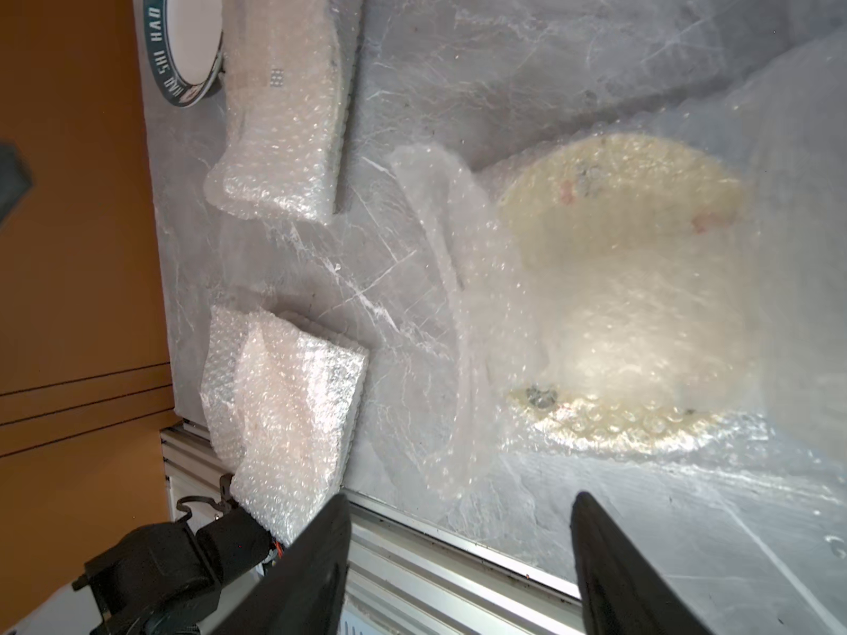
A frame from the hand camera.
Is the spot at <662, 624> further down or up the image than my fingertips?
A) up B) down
B) down
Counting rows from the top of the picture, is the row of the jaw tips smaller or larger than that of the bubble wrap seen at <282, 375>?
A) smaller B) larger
B) larger
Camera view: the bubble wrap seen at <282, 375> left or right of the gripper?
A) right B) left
B) left
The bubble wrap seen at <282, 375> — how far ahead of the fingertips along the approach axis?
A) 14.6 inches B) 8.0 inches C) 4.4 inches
B) 8.0 inches
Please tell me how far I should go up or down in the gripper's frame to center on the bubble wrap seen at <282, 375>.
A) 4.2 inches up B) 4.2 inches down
B) 4.2 inches down
